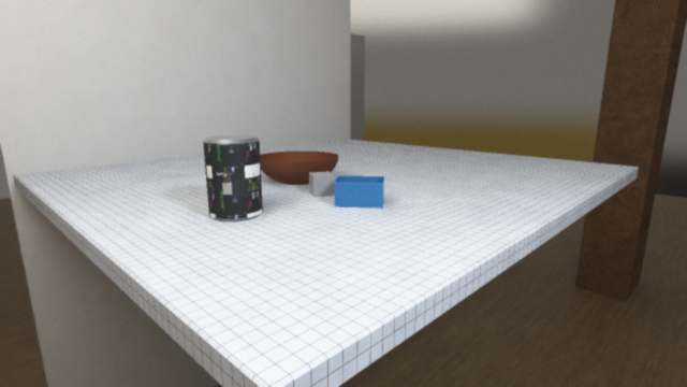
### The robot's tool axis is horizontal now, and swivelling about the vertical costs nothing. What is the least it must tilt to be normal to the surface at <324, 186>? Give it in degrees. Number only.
0

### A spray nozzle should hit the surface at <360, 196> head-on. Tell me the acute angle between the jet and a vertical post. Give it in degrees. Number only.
90

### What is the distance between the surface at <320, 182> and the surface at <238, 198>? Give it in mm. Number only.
174

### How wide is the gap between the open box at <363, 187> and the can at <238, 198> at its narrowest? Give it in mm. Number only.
107

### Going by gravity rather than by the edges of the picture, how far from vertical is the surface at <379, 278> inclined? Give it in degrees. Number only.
90

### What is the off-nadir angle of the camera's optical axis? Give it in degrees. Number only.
77

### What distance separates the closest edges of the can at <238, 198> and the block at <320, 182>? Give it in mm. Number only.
109

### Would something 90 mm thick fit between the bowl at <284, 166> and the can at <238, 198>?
Yes.

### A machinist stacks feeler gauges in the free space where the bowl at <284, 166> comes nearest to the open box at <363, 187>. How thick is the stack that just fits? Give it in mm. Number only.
85

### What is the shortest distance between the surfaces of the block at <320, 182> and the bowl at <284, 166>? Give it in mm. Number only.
25

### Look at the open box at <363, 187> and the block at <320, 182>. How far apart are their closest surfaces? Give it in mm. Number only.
22

